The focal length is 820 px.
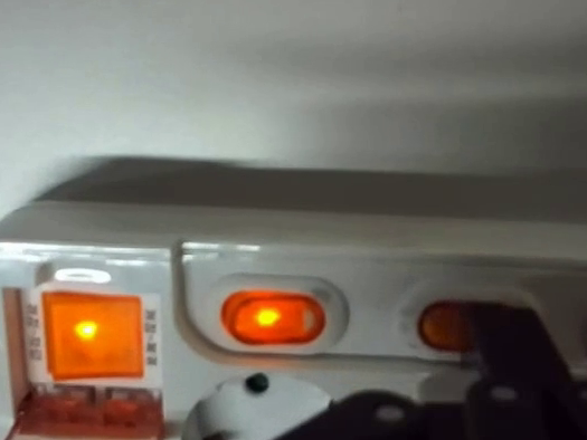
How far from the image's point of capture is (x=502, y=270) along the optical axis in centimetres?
17.0

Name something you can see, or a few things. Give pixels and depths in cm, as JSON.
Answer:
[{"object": "square main switch", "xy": [93, 333], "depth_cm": 18.4}]

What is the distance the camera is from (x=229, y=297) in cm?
17.8

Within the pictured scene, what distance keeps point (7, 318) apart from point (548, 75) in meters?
0.13

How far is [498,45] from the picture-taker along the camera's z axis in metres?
0.19

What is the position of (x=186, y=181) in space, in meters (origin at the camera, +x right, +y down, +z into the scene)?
(-0.026, -0.009, 0.207)

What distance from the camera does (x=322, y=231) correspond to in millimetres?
183

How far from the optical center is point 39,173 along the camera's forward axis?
0.21m

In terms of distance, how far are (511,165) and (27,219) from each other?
11.5 cm

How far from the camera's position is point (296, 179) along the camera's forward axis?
204 mm

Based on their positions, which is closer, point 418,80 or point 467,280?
point 467,280

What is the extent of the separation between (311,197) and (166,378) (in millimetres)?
57

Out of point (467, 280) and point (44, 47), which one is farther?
point (44, 47)

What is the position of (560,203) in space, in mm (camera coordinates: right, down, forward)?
(67, -4, 200)

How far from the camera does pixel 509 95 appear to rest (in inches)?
7.66

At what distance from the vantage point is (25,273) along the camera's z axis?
6.98 inches

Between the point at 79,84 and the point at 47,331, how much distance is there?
6.0cm
